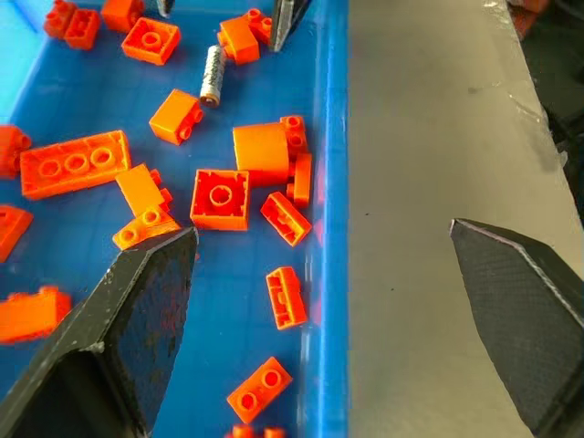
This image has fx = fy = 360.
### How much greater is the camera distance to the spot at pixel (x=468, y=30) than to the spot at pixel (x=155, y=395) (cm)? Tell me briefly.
22.1 centimeters farther.

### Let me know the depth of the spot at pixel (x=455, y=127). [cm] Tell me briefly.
Roughly 25.2 centimeters.

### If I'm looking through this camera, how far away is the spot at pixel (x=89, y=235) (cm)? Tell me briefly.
20.2 centimeters, roughly.

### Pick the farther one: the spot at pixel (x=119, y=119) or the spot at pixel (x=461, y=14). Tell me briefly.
The spot at pixel (x=461, y=14), by depth.

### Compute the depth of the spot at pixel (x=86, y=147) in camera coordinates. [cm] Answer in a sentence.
It's about 21.8 centimeters away.

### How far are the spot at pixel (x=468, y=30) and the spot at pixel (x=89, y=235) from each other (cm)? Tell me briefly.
Around 31.9 centimeters, point to point.

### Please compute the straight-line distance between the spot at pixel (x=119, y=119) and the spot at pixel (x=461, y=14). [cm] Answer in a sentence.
I'd say 28.4 centimeters.

